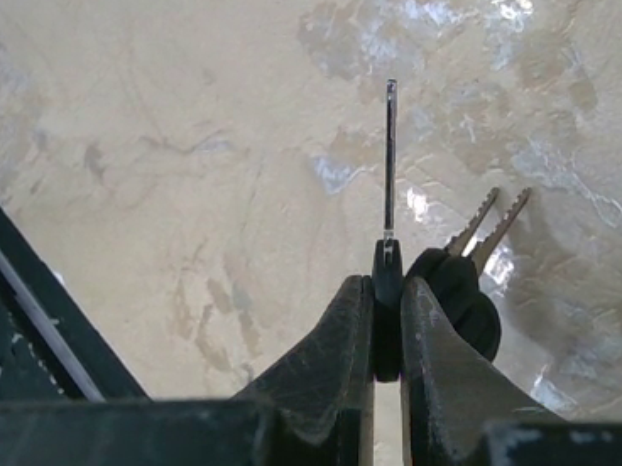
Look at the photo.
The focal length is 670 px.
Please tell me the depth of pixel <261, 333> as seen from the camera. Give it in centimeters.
27.4 cm.
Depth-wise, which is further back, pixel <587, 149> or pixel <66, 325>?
Pixel <66, 325>.
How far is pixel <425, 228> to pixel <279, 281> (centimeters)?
7.0 cm.
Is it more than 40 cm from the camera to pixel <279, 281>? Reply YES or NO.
NO.
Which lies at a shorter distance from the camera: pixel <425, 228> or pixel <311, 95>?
Pixel <425, 228>.
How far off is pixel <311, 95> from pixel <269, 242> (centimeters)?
6.1 cm.
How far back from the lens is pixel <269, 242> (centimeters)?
27.2 cm.
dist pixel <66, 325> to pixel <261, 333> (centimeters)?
15.1 cm.
